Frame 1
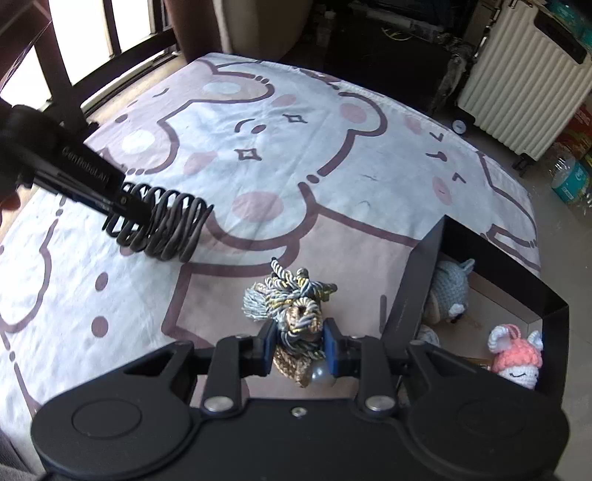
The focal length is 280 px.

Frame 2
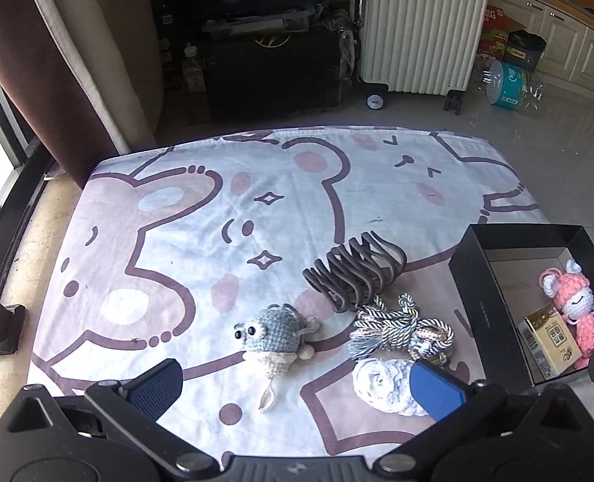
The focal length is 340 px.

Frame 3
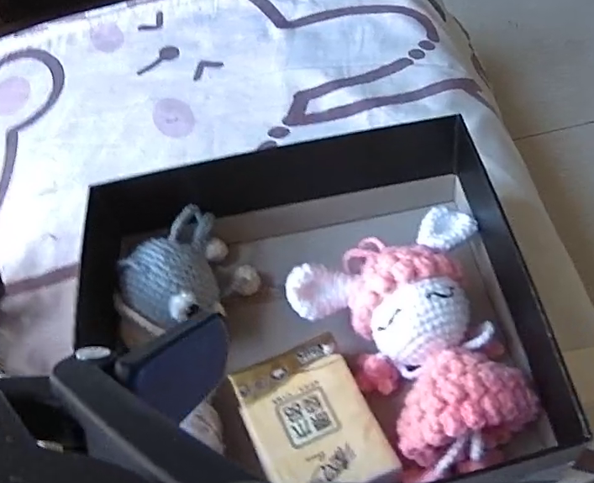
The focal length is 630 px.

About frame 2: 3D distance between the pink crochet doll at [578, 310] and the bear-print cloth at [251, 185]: 18 in
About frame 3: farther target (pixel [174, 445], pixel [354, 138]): pixel [354, 138]
